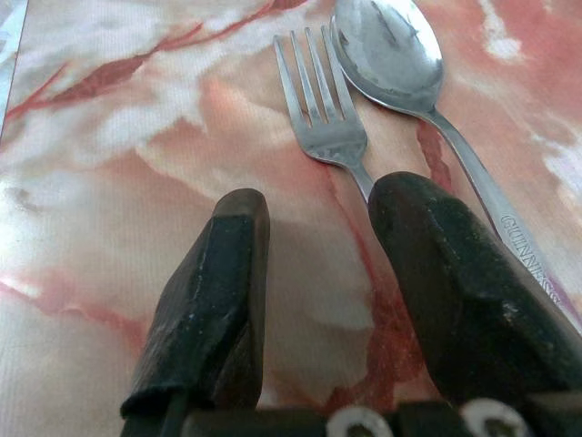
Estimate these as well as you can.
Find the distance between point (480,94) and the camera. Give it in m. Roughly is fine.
0.14 m.
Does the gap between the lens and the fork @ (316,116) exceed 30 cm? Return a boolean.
False
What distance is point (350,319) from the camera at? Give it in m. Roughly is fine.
0.10 m.
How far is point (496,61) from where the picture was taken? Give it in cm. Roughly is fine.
15 cm.
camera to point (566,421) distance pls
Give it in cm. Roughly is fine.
5 cm.
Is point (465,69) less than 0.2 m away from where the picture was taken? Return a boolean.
True
